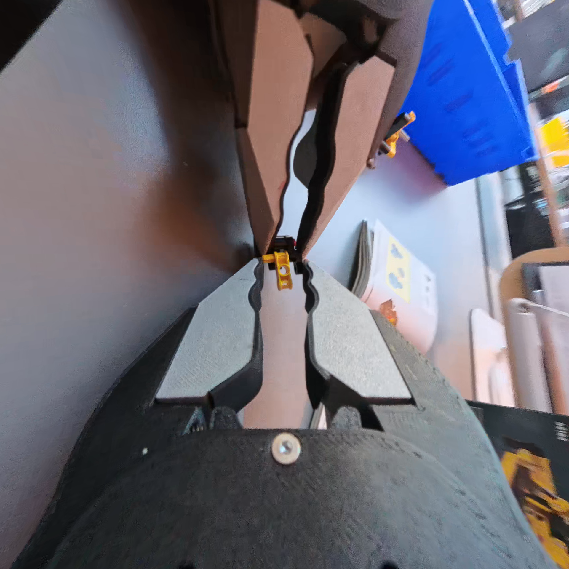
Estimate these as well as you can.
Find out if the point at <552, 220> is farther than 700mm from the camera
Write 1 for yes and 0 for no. 1
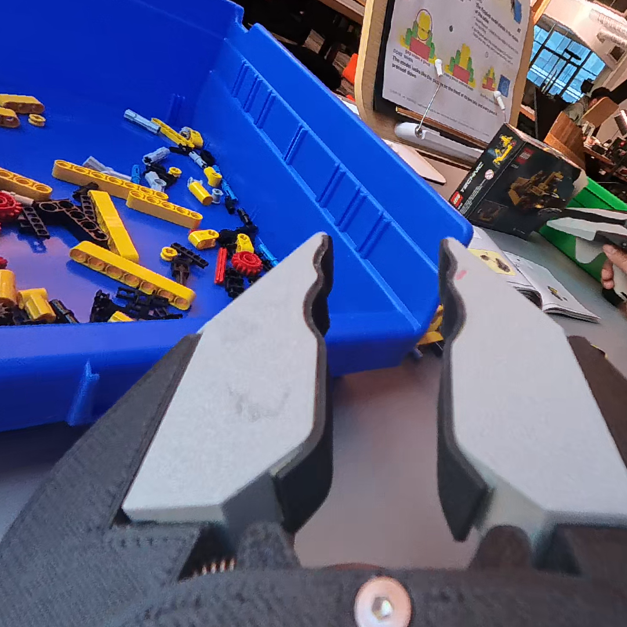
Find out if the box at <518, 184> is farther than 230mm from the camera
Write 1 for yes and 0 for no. 1
